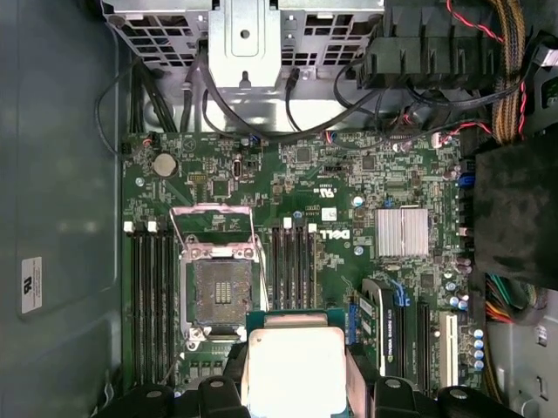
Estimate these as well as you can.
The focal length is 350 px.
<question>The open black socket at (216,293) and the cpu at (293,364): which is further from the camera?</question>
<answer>The open black socket.</answer>
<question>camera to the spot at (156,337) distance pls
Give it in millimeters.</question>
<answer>305 millimeters.</answer>
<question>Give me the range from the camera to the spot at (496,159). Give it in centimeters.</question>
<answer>26 centimeters.</answer>
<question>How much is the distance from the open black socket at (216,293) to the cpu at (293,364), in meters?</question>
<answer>0.17 meters.</answer>
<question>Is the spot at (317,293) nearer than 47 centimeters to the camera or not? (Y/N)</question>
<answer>Y.</answer>
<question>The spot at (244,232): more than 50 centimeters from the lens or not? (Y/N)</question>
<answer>N.</answer>
